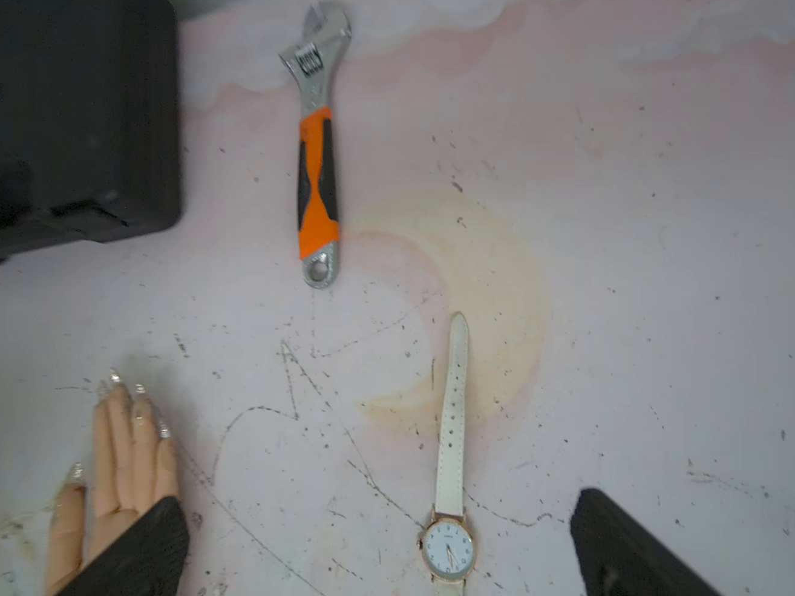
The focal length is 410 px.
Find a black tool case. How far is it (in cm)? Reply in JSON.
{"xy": [20, 146], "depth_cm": 27.2}
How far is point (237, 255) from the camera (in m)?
0.300
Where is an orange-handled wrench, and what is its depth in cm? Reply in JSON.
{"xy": [310, 57], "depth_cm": 30.2}
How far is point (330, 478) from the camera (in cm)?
26.1
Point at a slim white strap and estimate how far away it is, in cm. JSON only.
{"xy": [451, 435], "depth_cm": 25.0}
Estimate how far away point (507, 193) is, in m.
0.269
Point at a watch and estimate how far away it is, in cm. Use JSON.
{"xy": [448, 541], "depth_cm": 24.0}
